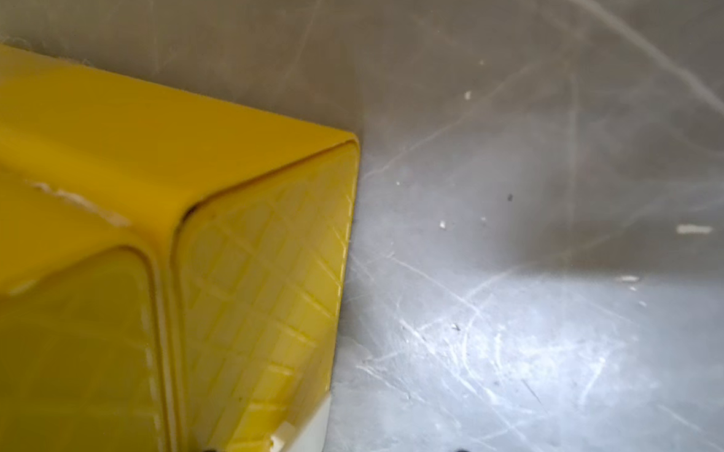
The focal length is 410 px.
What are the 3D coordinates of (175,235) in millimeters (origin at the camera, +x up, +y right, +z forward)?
(-1, -31, 66)

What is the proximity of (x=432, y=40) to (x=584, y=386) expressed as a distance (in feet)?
0.330

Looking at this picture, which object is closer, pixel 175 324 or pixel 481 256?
pixel 175 324

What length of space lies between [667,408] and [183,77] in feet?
0.582

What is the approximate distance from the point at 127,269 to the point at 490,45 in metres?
0.095

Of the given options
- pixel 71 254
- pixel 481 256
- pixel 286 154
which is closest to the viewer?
pixel 71 254

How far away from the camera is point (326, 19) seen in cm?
11.9

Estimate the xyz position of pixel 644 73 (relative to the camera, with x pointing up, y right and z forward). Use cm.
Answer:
(3.1, 6.1, 9.8)

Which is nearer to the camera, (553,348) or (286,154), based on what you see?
(286,154)

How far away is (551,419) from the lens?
0.134 m

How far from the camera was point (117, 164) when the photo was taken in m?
0.075

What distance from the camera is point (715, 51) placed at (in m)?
0.093

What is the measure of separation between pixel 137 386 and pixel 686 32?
0.125m

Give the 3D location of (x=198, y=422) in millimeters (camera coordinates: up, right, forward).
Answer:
(-39, -35, 84)

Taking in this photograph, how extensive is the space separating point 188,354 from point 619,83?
0.352 feet

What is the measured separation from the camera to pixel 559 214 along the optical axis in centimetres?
11.4

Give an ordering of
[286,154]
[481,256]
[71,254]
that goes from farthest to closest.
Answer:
[481,256] > [286,154] > [71,254]

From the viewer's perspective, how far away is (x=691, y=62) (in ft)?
0.310

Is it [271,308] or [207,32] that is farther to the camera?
[207,32]

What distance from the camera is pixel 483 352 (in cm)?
13.5

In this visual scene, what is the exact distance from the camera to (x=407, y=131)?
0.398ft

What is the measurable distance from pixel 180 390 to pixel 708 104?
0.400 feet

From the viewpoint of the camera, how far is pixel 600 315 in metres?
0.118
